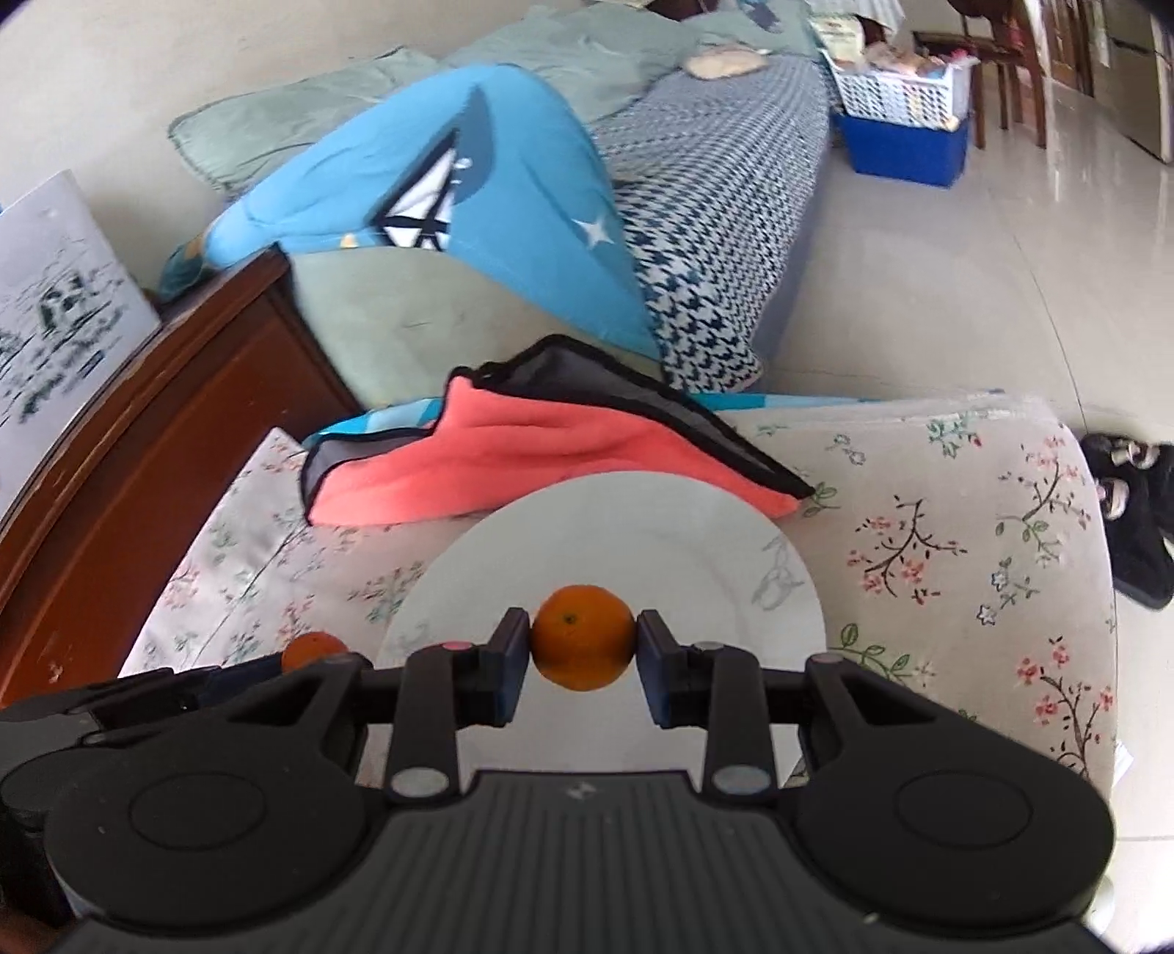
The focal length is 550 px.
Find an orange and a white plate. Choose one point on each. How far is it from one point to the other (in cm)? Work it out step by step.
Orange: pixel (585, 630), depth ≈ 13.4 cm
White plate: pixel (679, 548), depth ≈ 25.2 cm
Gap in the image plane ≈ 4.6 cm
Depth gap = 25.2 − 13.4 = 11.8 cm
Straight-line distance = √(gap in the image plane² + depth gap²) = √(4.6² + 11.8²) = 12.7 cm
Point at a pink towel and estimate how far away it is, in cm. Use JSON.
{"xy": [495, 448], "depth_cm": 32.3}
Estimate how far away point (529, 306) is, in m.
0.346
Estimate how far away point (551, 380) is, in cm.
34.0
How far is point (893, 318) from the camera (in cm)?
83.1
